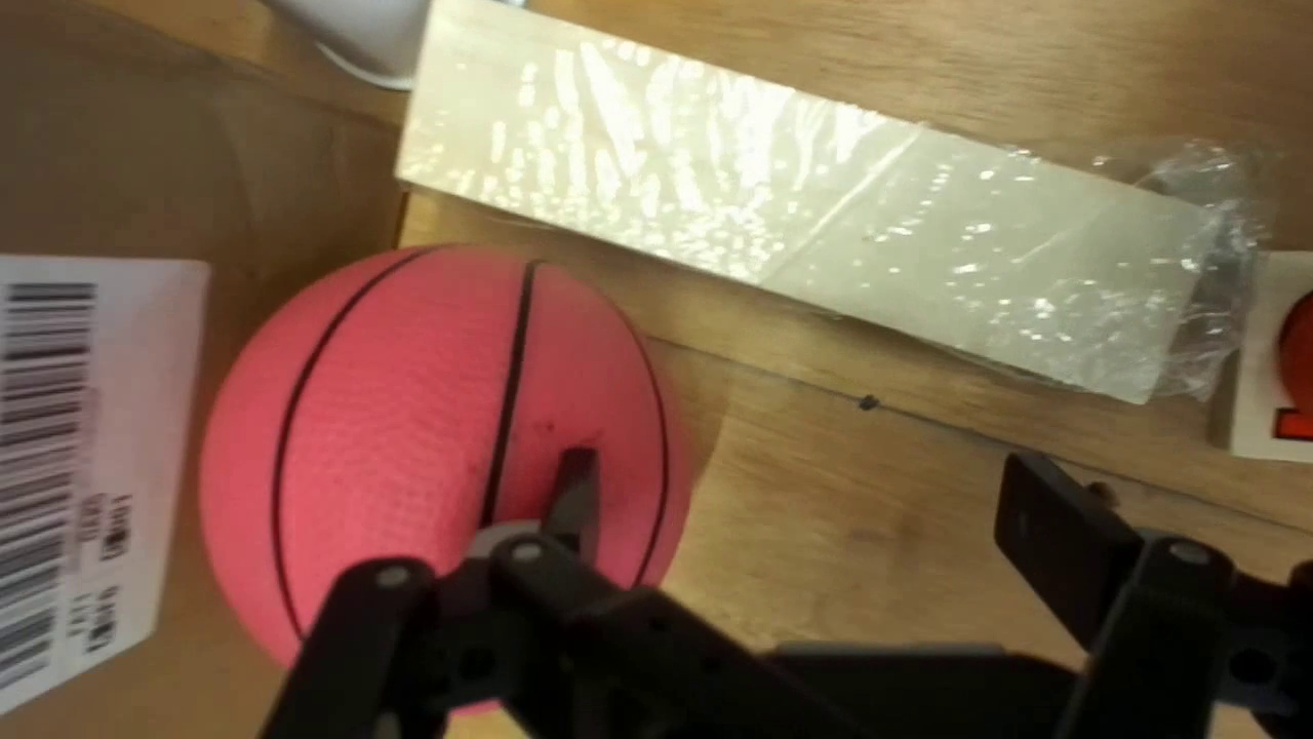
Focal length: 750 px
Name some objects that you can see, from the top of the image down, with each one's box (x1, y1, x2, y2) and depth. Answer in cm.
1. brown cardboard box: [0, 0, 402, 739], 15.2 cm
2. plastic-wrapped white box: [397, 0, 1228, 403], 19.4 cm
3. pink basketball: [200, 247, 691, 665], 15.3 cm
4. plastic-wrapped white box: [0, 256, 208, 713], 16.0 cm

